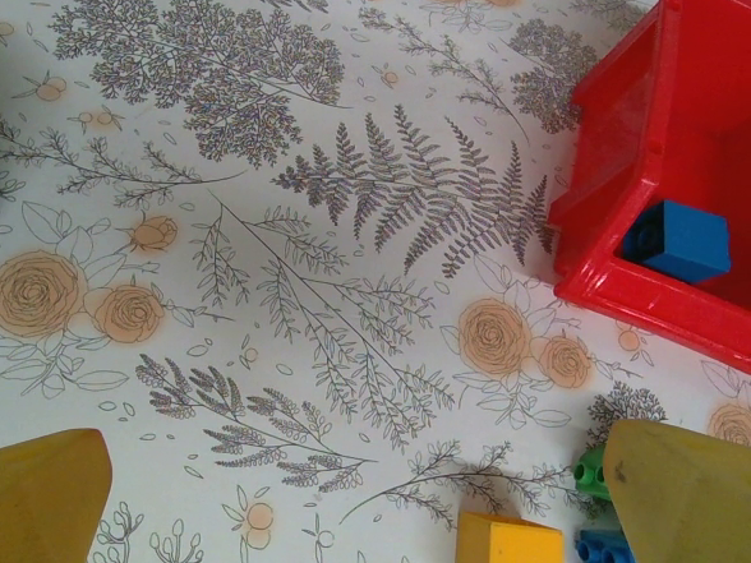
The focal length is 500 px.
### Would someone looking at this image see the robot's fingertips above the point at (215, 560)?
yes

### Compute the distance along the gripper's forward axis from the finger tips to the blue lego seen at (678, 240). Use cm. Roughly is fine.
17

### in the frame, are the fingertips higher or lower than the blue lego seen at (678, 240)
lower

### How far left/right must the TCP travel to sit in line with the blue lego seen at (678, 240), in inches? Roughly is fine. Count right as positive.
7

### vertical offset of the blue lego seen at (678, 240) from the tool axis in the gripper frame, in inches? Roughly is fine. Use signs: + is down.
1

